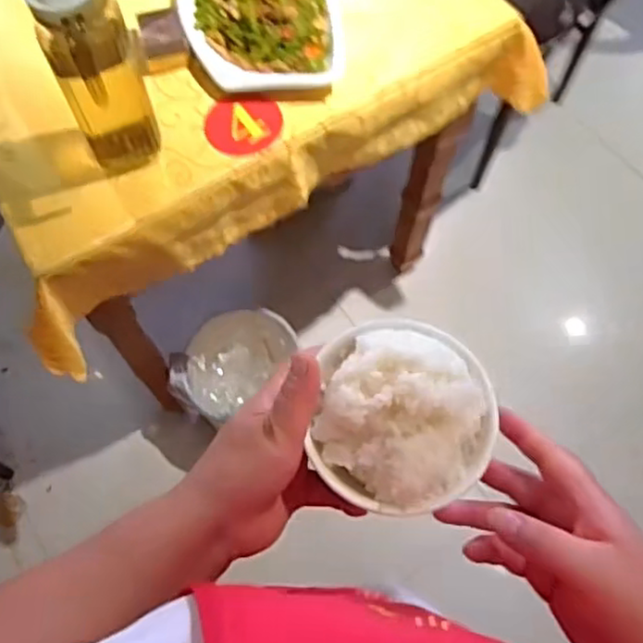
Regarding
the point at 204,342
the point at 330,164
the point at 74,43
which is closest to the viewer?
the point at 74,43

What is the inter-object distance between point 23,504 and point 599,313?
53.52 inches

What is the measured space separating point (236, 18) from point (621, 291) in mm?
1229

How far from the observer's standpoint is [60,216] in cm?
76.2

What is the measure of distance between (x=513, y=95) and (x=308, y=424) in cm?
73.8

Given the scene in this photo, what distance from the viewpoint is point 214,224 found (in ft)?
2.76

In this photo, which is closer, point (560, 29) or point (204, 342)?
point (560, 29)

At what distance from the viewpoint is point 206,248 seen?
0.86 metres

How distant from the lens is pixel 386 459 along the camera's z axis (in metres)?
0.37

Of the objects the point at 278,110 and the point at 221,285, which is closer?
the point at 278,110

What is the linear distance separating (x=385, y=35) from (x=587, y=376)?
1.09m

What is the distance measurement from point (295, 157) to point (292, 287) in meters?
0.72

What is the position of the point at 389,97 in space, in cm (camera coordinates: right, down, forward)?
(8.2, -27.6, 83.2)

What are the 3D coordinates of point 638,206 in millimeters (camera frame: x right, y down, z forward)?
(717, -263, 1598)

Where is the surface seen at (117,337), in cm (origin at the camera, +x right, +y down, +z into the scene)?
(-30.4, 2.3, 98.7)

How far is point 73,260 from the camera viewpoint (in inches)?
28.78

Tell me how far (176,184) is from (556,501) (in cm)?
56.2

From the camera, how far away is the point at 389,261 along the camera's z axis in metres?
1.52

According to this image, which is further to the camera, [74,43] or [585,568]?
[74,43]

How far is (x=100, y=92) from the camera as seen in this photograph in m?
0.63

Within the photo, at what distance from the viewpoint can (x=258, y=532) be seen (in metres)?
0.39

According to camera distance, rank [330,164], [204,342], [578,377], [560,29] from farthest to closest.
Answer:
[578,377] > [204,342] > [560,29] > [330,164]

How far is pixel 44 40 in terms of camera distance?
61.4 cm
